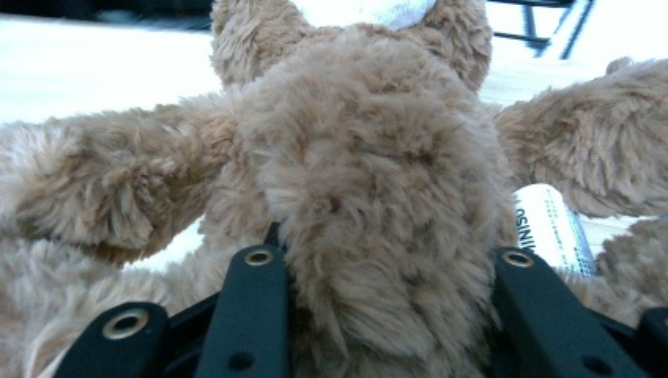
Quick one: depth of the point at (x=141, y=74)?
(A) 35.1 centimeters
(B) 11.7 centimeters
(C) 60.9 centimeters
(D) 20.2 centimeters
A
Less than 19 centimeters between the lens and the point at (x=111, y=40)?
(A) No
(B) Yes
A
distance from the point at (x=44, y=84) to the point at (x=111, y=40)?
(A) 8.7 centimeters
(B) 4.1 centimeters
A
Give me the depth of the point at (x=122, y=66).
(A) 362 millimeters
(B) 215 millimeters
A
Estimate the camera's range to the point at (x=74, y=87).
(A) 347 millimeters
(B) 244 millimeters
A
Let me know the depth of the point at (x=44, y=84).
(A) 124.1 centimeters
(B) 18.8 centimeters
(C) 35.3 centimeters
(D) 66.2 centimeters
C
